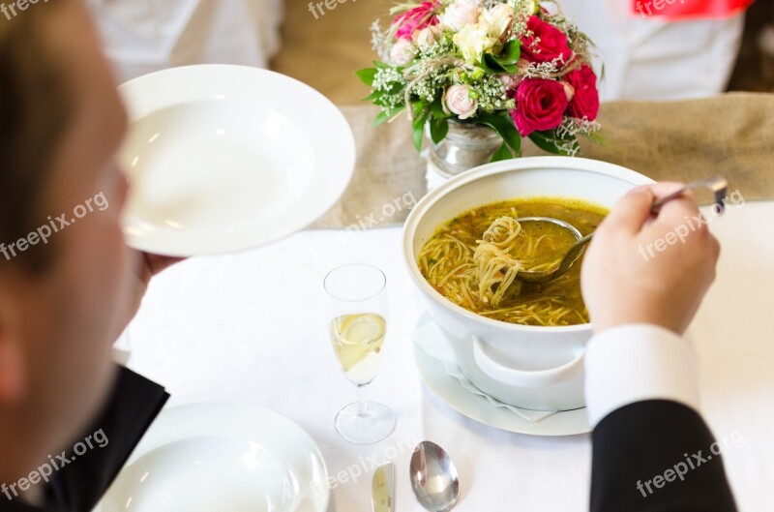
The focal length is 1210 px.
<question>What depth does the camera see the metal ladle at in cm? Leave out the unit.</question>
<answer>109.2</answer>
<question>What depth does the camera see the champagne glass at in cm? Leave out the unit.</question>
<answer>107.1</answer>
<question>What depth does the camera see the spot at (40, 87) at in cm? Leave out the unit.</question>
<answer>66.4</answer>
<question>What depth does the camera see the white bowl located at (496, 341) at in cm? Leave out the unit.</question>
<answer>102.0</answer>
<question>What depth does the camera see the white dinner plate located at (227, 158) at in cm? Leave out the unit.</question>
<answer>111.4</answer>
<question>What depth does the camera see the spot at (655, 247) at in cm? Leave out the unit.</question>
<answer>93.8</answer>
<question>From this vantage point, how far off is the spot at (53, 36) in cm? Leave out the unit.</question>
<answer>66.9</answer>
